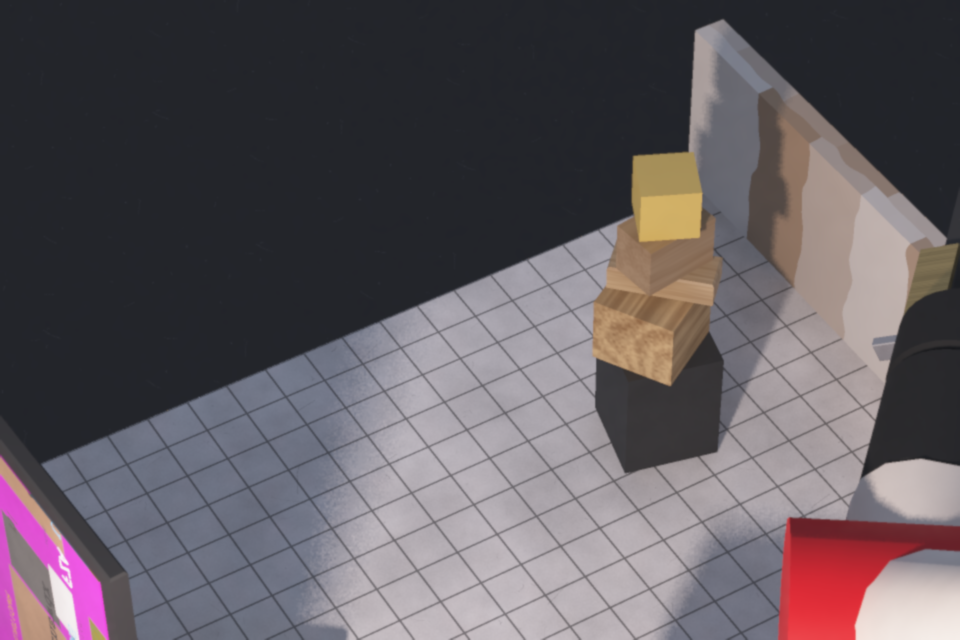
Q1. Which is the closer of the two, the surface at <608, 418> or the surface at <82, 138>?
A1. the surface at <608, 418>

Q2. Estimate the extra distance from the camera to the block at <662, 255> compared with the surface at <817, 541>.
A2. 0.32 metres

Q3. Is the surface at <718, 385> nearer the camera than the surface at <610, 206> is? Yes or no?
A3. yes

